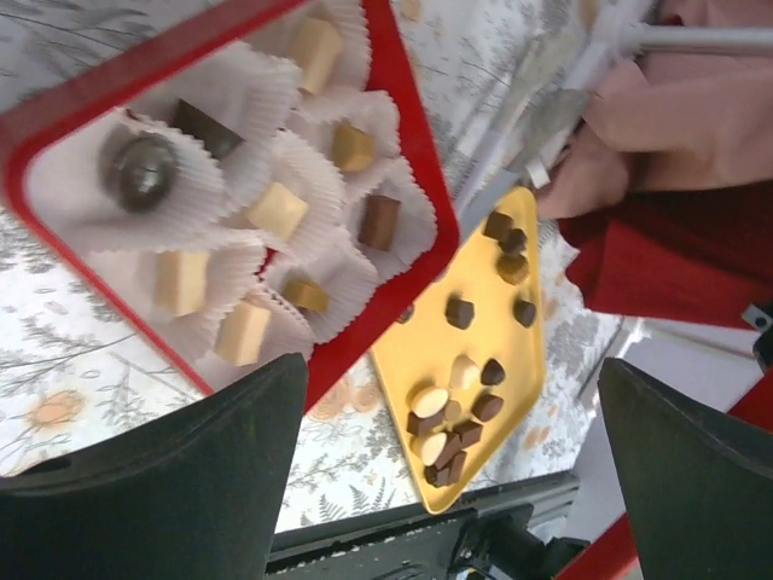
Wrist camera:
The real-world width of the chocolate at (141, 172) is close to 3 centimetres.
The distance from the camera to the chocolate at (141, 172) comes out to 23 centimetres.
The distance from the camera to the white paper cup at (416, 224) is 36 centimetres.
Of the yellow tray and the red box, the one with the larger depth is the yellow tray.
